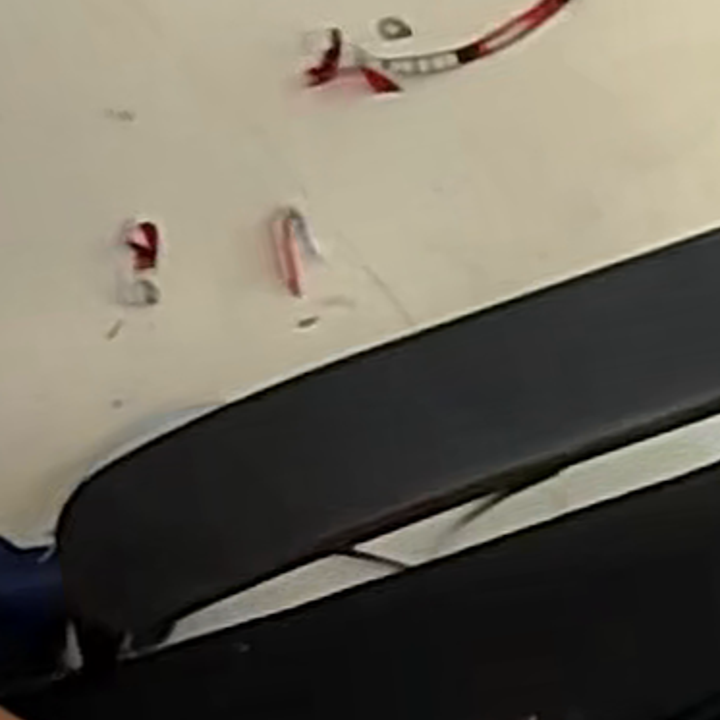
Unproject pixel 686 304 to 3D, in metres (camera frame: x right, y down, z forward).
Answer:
(0.083, -0.014, 0.390)

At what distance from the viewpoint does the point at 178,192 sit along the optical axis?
1089 millimetres

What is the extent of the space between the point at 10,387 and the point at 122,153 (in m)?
0.182

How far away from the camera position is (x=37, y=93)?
3.647 ft

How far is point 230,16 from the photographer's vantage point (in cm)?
112.8

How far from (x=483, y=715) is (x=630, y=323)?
21.5 cm

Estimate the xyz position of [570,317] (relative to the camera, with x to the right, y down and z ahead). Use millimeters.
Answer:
(53, -11, 390)

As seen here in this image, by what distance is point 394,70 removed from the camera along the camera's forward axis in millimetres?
1115

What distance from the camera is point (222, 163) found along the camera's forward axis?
1101 mm

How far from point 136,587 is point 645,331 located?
146 millimetres

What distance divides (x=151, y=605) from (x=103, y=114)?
764 millimetres

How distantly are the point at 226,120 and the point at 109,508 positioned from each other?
2.432 ft

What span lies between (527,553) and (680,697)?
0.079 metres

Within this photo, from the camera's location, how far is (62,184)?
1.089m

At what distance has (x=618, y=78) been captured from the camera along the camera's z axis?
111.4 centimetres

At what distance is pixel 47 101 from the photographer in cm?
111.1

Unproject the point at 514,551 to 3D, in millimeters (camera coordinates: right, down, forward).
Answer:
(59, 73, 582)

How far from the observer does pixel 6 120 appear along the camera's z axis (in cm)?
110.4
